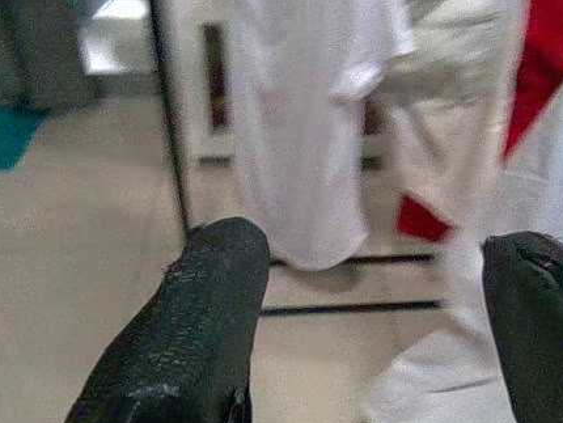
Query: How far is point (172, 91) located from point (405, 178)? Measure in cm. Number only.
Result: 39.5
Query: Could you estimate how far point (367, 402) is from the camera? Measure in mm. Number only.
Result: 747
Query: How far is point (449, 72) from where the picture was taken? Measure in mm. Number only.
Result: 681
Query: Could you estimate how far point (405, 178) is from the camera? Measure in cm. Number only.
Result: 87.1
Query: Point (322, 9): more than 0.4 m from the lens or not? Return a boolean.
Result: True
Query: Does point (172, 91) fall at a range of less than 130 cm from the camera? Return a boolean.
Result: True
